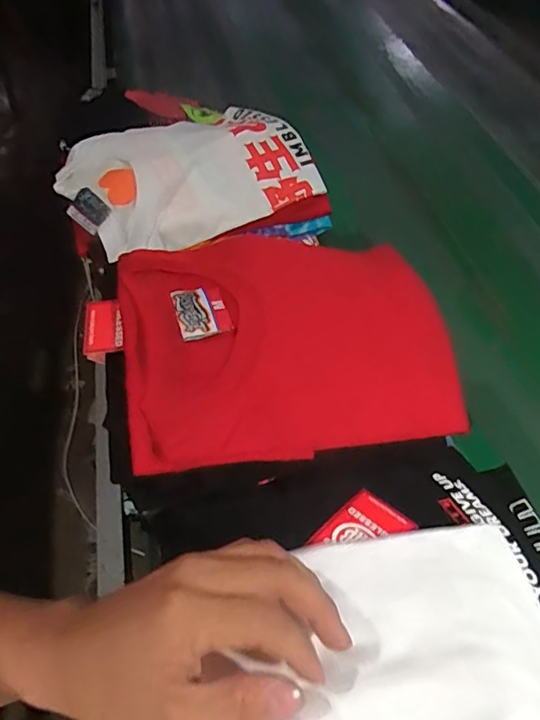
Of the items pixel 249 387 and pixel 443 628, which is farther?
pixel 249 387

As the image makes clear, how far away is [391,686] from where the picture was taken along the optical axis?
0.874 ft

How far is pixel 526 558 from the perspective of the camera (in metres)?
0.380

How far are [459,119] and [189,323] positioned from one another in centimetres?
125.2

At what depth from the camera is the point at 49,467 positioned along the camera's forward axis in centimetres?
163.3

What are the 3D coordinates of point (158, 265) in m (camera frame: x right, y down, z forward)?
(-0.094, -0.080, 0.439)

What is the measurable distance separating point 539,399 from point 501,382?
0.189 feet

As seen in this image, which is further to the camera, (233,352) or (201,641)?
(233,352)

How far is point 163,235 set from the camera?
0.584m

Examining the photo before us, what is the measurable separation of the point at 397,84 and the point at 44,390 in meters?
1.499

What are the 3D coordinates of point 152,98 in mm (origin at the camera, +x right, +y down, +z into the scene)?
(-195, -432, 853)

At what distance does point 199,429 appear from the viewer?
0.363m

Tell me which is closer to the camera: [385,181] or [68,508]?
[385,181]

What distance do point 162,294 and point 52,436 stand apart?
1548mm

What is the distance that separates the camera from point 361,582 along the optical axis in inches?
12.53

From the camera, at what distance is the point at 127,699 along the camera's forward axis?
0.758 ft

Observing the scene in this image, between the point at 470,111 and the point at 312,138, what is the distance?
0.607 m

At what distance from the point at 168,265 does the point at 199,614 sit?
29.4 cm

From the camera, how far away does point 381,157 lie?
1.150 m

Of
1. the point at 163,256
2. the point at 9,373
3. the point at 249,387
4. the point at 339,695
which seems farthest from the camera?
the point at 9,373

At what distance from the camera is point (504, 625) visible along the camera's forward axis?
12.39 inches

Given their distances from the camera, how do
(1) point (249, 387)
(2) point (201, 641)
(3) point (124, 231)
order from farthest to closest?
(3) point (124, 231) → (1) point (249, 387) → (2) point (201, 641)

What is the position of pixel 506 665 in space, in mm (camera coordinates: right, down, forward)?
(132, 170, 288)
